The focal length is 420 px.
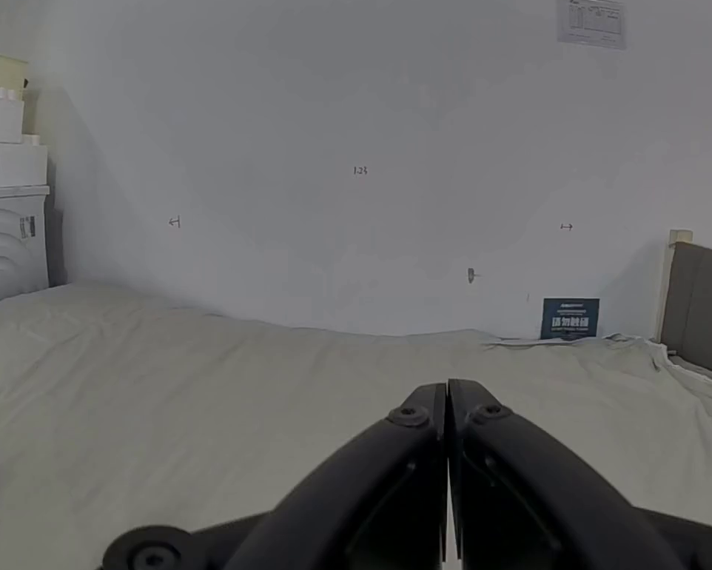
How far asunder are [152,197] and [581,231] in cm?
140.1

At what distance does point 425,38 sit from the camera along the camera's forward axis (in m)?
1.054

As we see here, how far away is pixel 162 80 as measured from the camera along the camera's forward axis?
1268 mm

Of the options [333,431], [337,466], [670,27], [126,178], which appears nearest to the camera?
[337,466]

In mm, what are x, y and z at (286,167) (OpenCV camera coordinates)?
(-218, -342, 1231)

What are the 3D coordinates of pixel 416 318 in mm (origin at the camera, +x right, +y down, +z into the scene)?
(175, 101, 1243)

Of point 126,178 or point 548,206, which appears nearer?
point 548,206

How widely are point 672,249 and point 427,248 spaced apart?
2.346 ft

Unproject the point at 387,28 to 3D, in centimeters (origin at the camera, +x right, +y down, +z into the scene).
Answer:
(6.4, -74.0, 107.0)

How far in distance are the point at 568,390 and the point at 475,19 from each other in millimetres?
1026

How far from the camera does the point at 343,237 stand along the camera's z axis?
1237mm

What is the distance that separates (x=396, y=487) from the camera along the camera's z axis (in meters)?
0.076

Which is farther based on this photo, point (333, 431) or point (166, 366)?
point (166, 366)

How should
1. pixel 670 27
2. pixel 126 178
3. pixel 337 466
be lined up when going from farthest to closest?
pixel 126 178, pixel 670 27, pixel 337 466

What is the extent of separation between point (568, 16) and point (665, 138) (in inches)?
19.02

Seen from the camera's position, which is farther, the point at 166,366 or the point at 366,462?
the point at 166,366

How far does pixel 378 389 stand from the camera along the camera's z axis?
0.871 metres

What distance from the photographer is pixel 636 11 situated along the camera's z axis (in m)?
0.877

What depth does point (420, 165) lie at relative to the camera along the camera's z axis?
1.142 meters

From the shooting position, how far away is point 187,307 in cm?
132.8

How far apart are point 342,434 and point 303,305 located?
64.8 centimetres

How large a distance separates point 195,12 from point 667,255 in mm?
1718

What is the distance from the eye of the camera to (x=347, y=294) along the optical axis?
1272 millimetres
